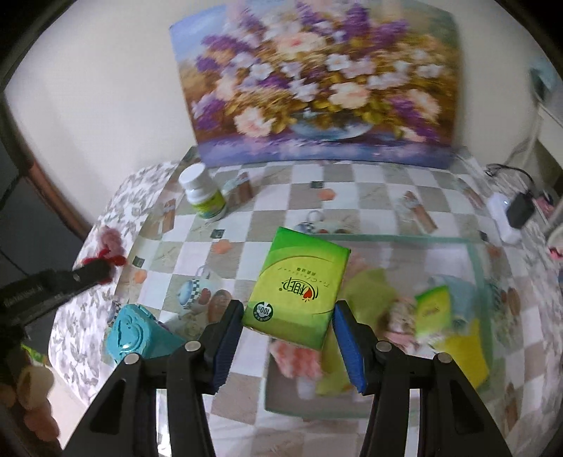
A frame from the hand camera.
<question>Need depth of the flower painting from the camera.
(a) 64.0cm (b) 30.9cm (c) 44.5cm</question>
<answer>(b) 30.9cm</answer>
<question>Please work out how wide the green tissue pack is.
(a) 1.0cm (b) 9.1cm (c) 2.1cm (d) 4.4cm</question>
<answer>(d) 4.4cm</answer>
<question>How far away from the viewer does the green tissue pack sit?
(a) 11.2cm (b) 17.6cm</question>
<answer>(a) 11.2cm</answer>
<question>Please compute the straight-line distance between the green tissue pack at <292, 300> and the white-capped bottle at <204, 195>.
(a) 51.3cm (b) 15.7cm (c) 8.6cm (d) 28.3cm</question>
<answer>(d) 28.3cm</answer>
